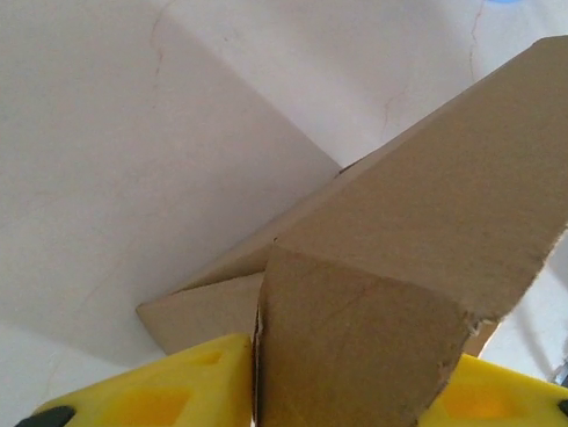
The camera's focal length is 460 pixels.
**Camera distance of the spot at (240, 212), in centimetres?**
26.1

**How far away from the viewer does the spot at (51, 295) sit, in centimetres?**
21.3

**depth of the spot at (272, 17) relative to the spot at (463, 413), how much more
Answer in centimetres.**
22.2

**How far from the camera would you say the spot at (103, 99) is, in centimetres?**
23.6

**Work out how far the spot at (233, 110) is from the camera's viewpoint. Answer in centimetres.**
26.9

